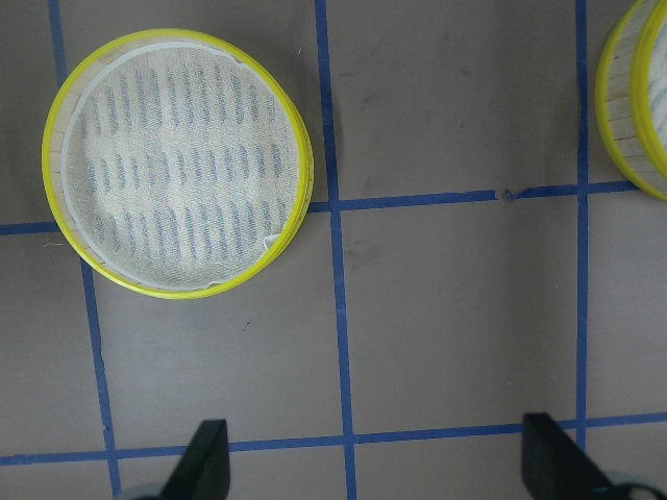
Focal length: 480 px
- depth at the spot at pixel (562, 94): 446 mm
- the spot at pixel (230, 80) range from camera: 409 mm
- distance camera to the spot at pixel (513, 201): 458 mm
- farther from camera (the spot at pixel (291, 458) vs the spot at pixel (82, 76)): The spot at pixel (291, 458)
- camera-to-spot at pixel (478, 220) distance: 461 mm
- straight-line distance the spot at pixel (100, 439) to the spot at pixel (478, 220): 440 mm
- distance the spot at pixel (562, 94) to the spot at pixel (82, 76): 417 mm
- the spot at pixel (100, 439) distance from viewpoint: 492 mm
